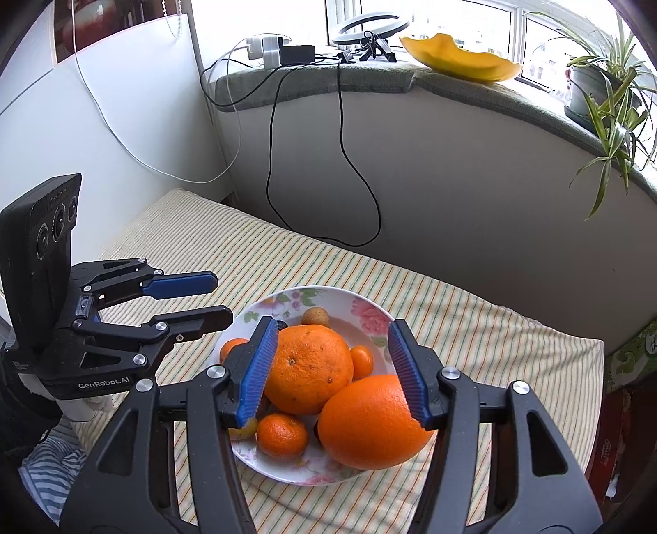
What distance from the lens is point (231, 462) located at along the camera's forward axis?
1.67 inches

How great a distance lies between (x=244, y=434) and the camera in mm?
149

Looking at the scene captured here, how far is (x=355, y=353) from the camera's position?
0.649 feet

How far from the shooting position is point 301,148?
434 millimetres

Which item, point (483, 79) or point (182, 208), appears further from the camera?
point (182, 208)

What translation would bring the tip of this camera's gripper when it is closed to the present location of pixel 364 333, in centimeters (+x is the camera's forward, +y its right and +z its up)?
(9.1, 3.0, -3.0)

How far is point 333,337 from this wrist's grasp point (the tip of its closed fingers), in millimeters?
55

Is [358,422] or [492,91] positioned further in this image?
[492,91]

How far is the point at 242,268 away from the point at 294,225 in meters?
0.326

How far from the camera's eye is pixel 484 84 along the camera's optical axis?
0.244 meters

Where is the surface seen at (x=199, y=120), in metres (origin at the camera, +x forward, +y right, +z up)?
(0.469, -0.305, 0.326)

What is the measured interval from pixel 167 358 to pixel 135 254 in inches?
8.94

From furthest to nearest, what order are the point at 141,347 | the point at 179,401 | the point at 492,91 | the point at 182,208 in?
1. the point at 182,208
2. the point at 492,91
3. the point at 141,347
4. the point at 179,401

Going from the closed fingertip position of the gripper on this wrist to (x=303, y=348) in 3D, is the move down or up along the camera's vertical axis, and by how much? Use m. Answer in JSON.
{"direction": "down", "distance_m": 0.026}

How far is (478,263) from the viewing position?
1.371ft

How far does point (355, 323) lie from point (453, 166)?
270mm

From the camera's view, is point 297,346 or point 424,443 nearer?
point 424,443

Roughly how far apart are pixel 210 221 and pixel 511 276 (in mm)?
547

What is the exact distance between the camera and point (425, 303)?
9.90 inches

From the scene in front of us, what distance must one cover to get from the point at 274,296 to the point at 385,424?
0.521 feet

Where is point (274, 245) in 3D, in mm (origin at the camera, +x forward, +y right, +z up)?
(327, -72, 18)

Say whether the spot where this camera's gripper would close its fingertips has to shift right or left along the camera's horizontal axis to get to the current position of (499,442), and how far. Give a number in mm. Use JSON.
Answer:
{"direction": "right", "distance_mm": 53}

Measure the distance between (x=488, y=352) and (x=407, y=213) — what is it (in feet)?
0.944

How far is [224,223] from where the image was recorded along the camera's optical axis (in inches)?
14.37

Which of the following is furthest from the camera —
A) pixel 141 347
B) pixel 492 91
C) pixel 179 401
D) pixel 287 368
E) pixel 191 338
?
pixel 492 91

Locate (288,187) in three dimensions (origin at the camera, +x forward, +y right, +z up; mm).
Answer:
(529, -89, 155)

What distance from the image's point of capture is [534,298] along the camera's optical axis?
1.268ft
